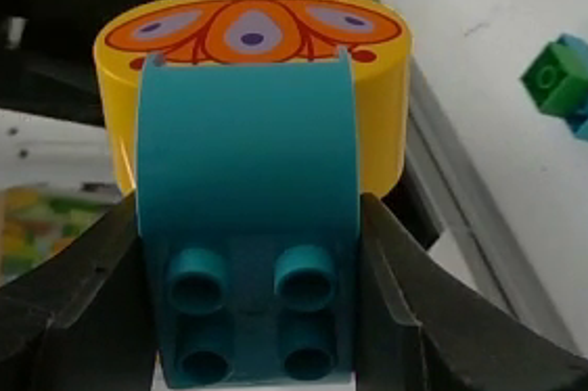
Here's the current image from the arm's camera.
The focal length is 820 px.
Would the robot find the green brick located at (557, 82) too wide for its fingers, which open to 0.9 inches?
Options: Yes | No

Yes

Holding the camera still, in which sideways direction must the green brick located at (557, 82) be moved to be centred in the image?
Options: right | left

left

